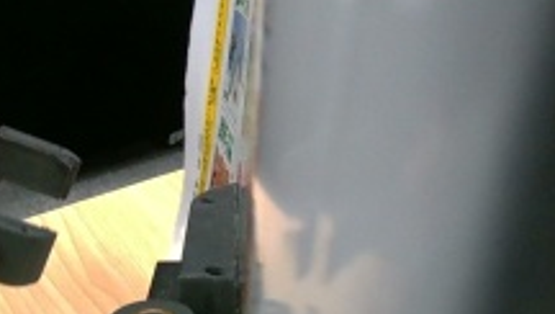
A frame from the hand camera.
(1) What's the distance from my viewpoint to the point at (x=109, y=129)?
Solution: 138 cm
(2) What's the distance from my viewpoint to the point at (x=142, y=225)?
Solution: 39 cm
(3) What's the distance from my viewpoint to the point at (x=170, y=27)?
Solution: 136 cm
